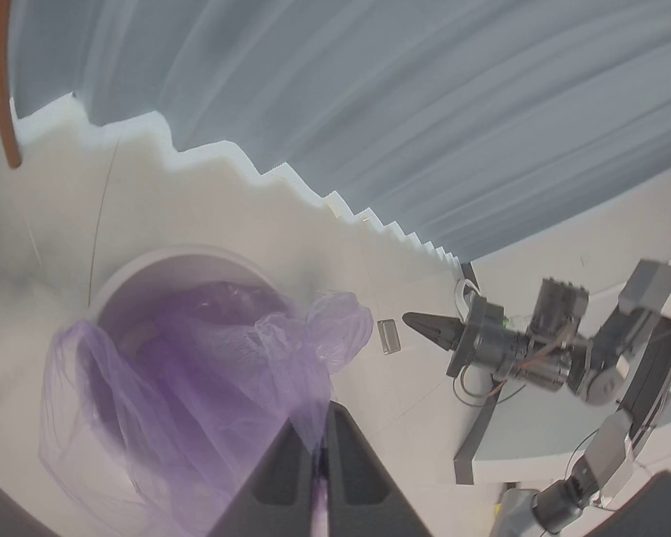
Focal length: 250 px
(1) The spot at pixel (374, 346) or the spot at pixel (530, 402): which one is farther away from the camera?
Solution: the spot at pixel (530, 402)
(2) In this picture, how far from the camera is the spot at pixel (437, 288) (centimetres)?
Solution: approximately 140.4 cm
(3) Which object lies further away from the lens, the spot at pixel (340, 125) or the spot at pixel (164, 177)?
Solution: the spot at pixel (340, 125)
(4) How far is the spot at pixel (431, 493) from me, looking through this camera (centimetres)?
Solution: approximately 71.8 cm
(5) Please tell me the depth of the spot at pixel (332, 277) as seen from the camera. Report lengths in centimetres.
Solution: approximately 75.0 cm
